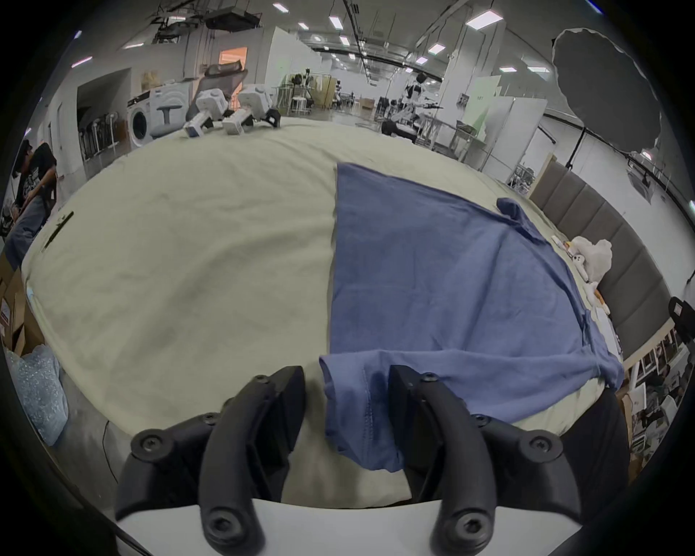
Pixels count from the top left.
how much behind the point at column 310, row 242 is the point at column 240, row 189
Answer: About 47 mm.
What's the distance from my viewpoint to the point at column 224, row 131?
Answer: About 503 mm.
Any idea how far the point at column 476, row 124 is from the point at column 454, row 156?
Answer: About 1113 mm.
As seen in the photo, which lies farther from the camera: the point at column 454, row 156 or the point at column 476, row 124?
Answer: The point at column 454, row 156.
